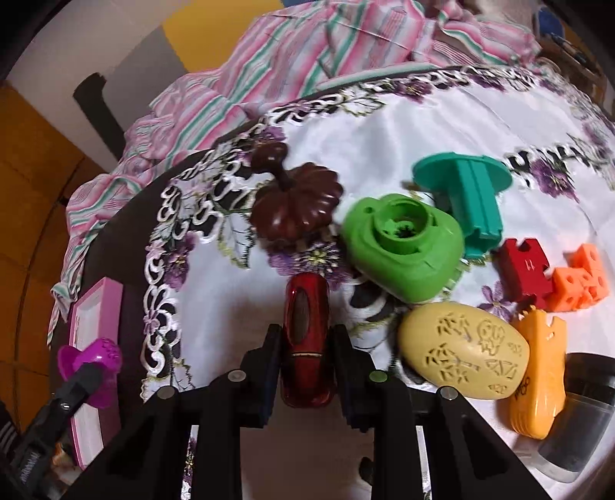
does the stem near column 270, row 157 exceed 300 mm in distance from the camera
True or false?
False
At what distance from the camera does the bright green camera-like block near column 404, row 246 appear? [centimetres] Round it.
10 cm
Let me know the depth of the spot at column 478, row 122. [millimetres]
150 mm
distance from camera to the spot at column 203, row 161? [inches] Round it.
11 in
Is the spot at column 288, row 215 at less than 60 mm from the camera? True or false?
False
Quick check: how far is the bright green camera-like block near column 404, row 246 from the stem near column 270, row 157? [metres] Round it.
0.08 m
